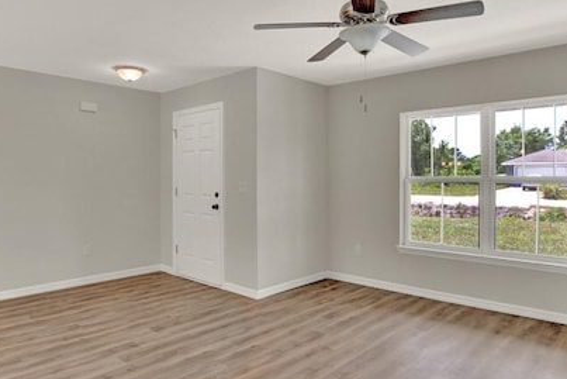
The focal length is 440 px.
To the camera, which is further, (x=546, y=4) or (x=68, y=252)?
(x=68, y=252)

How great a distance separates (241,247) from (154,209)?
5.68ft

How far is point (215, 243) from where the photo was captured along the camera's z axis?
200 inches

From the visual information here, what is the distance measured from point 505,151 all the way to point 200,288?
3.56 meters

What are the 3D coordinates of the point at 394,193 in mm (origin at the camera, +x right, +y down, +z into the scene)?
(1260, 44, 4944)

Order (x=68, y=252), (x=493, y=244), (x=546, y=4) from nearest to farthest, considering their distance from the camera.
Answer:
1. (x=546, y=4)
2. (x=493, y=244)
3. (x=68, y=252)

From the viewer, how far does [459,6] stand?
6.92ft

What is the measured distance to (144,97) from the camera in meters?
5.75

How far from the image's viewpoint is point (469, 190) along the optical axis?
445cm

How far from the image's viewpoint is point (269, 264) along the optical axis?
4.76 m

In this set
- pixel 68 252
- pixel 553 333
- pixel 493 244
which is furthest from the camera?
pixel 68 252

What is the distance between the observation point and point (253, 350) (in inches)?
130

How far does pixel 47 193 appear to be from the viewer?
4.89m

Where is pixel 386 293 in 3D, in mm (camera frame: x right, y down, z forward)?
(1133, 1145, 4848)

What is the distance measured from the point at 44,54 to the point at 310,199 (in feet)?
10.4

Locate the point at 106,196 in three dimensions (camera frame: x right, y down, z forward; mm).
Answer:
(-2198, 83, 5407)

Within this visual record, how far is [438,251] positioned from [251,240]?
6.47ft

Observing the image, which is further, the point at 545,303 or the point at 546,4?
the point at 545,303

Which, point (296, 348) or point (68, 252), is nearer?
point (296, 348)

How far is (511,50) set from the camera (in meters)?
3.94

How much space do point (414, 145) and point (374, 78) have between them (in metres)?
0.92

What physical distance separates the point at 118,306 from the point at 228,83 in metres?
2.61

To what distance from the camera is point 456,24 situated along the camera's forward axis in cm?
326
